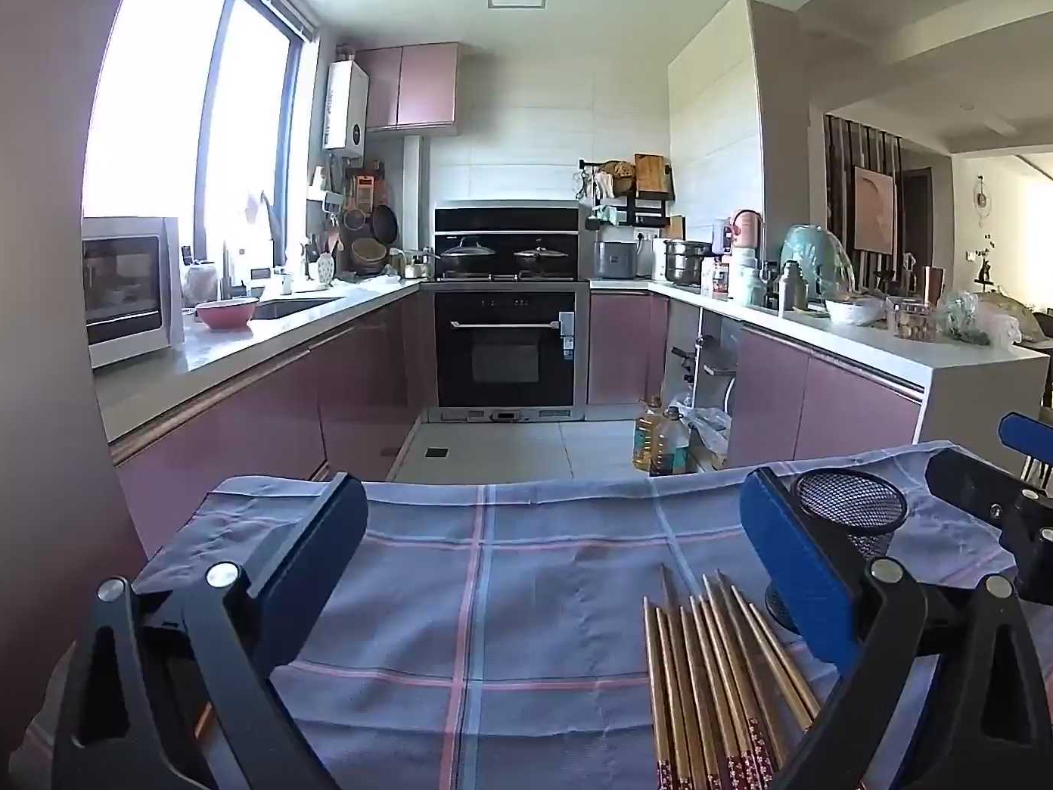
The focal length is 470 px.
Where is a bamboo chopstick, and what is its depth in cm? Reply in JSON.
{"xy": [676, 723], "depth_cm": 18.5}
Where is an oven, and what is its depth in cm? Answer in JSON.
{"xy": [508, 343], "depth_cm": 249.5}
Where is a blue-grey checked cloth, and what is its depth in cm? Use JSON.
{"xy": [466, 682], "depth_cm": 21.9}
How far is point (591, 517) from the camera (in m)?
0.405
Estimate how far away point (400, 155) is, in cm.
271.5
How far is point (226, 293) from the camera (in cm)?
129.9
